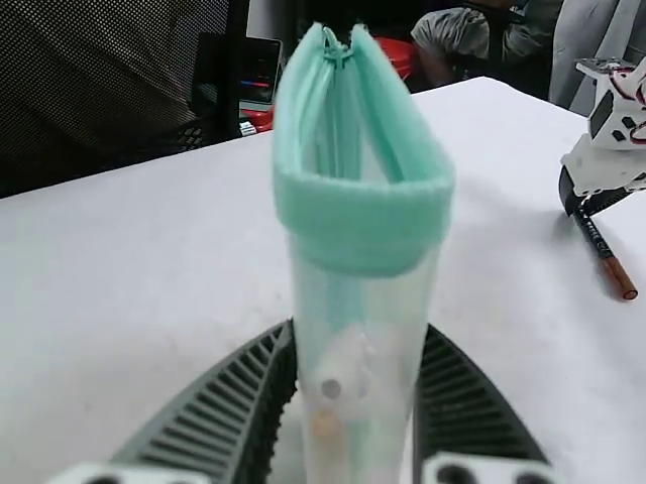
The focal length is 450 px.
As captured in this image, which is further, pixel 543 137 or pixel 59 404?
pixel 543 137

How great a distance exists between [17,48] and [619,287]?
2.065 feet

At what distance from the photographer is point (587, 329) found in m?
0.30

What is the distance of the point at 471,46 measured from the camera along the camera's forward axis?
1255mm

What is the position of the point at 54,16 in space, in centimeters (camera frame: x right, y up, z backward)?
(-30.2, 25.6, -50.8)

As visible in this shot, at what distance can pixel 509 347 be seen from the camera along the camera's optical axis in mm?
294

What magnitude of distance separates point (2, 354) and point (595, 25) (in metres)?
1.21

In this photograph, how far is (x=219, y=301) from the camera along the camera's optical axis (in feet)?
1.08

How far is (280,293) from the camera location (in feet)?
1.09

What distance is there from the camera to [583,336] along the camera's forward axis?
0.980 feet

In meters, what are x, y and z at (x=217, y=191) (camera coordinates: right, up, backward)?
(-0.102, 0.052, -0.434)

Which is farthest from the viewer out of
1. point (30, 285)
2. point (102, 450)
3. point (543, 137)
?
point (543, 137)

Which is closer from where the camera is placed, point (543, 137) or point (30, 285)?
point (30, 285)

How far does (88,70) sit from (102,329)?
1.268ft

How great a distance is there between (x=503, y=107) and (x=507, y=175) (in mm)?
156

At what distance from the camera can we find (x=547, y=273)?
343 mm

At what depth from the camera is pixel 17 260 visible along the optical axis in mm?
368

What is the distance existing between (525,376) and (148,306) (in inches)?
10.03

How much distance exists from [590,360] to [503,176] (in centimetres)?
20.9

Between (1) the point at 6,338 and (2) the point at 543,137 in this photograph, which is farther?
(2) the point at 543,137

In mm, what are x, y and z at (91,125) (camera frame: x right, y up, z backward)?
(-303, 156, -595)

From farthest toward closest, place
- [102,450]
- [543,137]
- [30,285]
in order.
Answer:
[543,137] > [30,285] > [102,450]

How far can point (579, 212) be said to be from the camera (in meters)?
0.38
